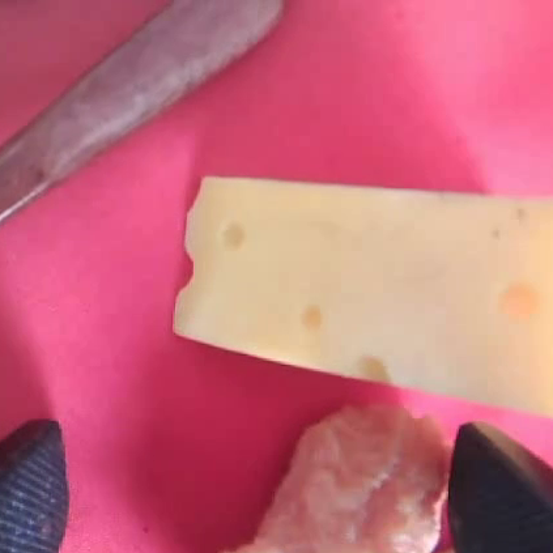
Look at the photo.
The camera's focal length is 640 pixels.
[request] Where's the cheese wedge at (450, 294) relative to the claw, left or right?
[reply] right
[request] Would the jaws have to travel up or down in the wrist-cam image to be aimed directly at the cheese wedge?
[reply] up
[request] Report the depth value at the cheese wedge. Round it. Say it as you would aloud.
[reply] four inches
